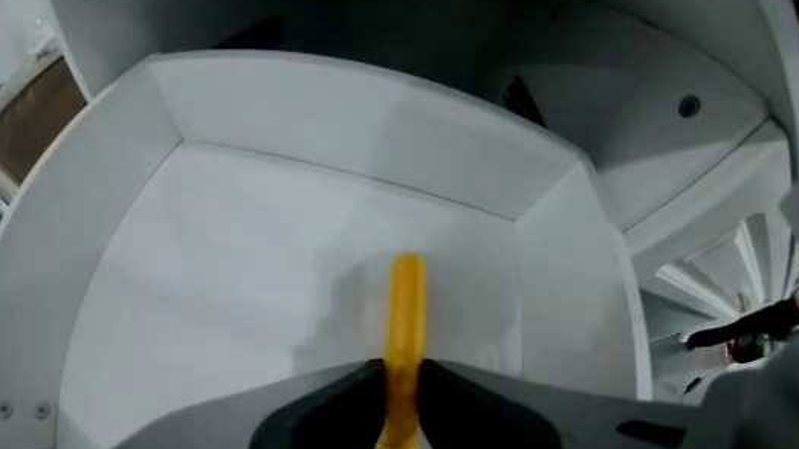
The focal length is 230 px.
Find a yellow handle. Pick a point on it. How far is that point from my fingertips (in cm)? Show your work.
Where the fingertips would meet: pixel (416, 352), depth: about 11.0 cm
Yellow handle: pixel (407, 297), depth: about 11.2 cm
Forward = object depth - fingertip depth = 11.2 - 11.0 = 0.2 cm
Right of the fingertips: about -0.5 cm
Down from the fingertips: about -2.9 cm
Total distance = sqrt(forward^2 + right^2 + down^2) = sqrt(0.2^2 + (-0.5)^2 + (-2.9)^2) = 2.9 cm
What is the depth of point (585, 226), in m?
0.11
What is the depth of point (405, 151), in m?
0.14
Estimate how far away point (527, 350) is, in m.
0.14
